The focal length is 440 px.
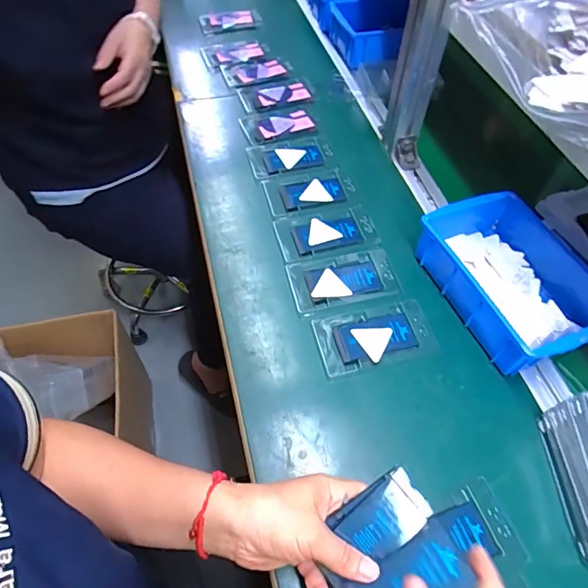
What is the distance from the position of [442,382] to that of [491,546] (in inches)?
5.87

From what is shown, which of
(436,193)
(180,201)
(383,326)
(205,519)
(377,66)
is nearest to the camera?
(205,519)

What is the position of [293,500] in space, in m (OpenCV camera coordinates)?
(0.000, 0.152, 0.326)

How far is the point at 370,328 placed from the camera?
491 mm

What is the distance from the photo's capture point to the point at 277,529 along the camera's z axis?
1.021 feet

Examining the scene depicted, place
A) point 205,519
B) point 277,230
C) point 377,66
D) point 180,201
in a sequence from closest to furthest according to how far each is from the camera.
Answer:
1. point 205,519
2. point 277,230
3. point 377,66
4. point 180,201

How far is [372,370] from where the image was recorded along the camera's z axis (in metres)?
0.468

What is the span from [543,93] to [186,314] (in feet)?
3.815

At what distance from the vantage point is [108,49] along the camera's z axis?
2.138ft

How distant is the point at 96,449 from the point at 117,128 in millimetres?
612

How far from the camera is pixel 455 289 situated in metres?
0.492

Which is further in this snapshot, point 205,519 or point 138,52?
point 138,52

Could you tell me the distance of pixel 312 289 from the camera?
0.523 m

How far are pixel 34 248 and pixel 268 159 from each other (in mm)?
1262

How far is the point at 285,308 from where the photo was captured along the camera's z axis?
0.513m

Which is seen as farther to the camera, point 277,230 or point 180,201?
point 180,201

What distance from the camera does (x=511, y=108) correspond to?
123.8cm

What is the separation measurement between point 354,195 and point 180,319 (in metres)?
0.901

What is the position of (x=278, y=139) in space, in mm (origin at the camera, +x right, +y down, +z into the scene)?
(-24, -235, 674)

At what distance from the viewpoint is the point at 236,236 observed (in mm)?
578

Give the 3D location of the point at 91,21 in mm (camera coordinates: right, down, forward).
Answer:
(-369, -496, 807)

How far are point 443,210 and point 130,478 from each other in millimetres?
421

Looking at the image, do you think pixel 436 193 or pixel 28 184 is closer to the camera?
pixel 436 193
